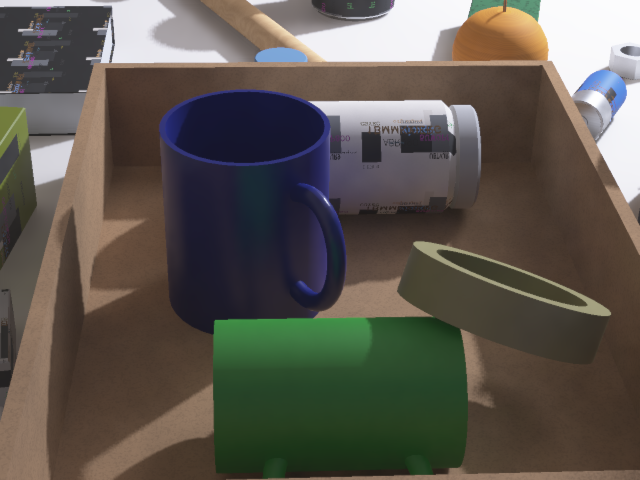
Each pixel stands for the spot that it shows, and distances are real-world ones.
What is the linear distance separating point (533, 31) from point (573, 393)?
1.171 feet

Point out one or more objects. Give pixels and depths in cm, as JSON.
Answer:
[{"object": "battery", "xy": [600, 99], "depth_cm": 85.8}, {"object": "mug", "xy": [249, 210], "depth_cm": 61.5}]

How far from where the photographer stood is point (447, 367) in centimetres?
53.4

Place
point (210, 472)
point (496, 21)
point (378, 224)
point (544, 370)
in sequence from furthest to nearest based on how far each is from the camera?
point (496, 21)
point (378, 224)
point (544, 370)
point (210, 472)

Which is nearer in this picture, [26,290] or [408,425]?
[408,425]

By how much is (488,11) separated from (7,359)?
1.554ft

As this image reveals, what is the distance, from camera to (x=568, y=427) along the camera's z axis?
599 millimetres

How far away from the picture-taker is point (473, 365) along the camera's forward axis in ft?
2.101

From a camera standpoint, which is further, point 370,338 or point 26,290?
point 26,290

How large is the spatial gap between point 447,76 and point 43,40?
323mm

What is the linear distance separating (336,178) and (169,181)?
13.2 cm

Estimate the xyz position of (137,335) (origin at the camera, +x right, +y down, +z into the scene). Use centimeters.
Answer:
(-9.9, 5.2, 65.8)

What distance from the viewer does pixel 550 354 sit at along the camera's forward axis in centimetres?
54.1

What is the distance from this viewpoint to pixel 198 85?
792 mm

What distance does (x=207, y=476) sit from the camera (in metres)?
0.566

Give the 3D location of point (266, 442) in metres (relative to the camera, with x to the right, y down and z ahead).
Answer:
(-0.023, 0.088, 0.531)

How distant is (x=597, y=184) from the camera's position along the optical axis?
673mm

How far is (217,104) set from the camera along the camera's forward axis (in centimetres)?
67.5
